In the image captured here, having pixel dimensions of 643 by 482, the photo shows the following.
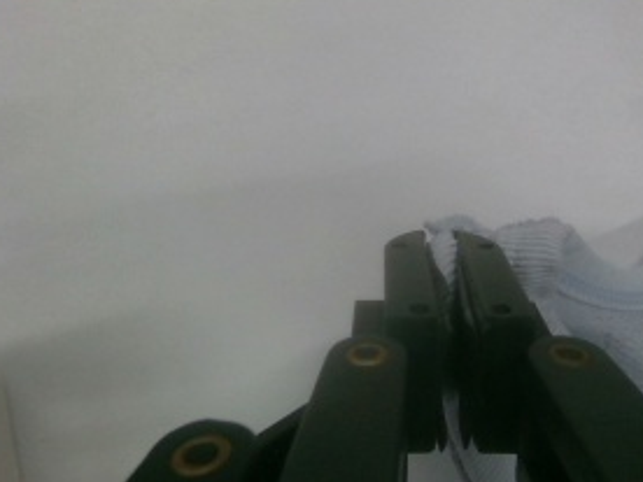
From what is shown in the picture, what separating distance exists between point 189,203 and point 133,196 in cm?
1.7

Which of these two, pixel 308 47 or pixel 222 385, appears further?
pixel 308 47

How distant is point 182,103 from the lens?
0.176 m

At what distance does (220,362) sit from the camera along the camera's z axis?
153 millimetres

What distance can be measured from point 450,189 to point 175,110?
0.319ft

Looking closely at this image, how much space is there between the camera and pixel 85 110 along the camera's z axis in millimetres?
172

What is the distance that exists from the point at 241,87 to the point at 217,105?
11 mm

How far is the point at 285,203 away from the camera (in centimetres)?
17.0

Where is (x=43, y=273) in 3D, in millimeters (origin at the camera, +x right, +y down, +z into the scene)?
(-78, 9, 155)

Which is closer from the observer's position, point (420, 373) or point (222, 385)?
point (420, 373)

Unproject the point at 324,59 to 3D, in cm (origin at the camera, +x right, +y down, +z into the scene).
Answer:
(0.2, -6.7, 18.8)

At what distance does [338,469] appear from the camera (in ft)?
0.171

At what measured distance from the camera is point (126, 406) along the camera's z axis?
0.147m

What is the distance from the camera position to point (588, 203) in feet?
0.598

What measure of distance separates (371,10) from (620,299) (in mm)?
144

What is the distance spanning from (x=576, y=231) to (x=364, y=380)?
14.2 cm

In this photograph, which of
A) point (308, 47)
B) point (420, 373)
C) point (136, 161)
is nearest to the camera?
point (420, 373)

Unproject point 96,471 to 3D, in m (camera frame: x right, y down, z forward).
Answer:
(-0.059, 0.061, 0.141)

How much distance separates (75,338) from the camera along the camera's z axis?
151mm

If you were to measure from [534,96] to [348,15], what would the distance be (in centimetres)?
8.0

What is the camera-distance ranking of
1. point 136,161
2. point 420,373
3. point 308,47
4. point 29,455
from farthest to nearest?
1. point 308,47
2. point 136,161
3. point 29,455
4. point 420,373

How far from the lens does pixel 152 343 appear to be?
153 mm

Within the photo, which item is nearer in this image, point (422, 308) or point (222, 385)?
point (422, 308)
